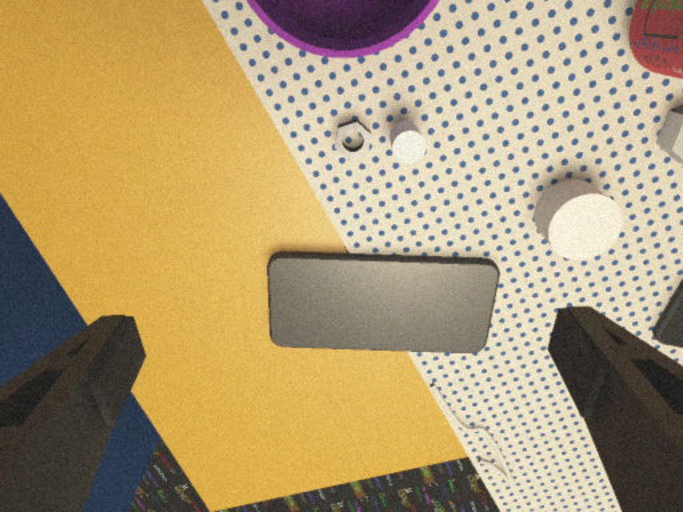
Of the two, point x=602, y=4 and point x=111, y=223, the one nearest the camera is point x=602, y=4.
distance from point x=199, y=195 to the cylinder at x=578, y=219 is roughly 23 cm
The distance from the camera to the cylinder at x=578, y=219 is 29 cm.
Between the phone at x=380, y=302 and the nut at x=358, y=150, the distance is 10 cm.
The distance between the lens and the phone at x=380, y=302 is 33 cm.
The cap at x=407, y=142 is at a depth of 27 cm.
The z-distance from the camera to the nut at x=358, y=150 is 29 cm.
The z-distance from the camera to point x=404, y=367 is 37 cm.
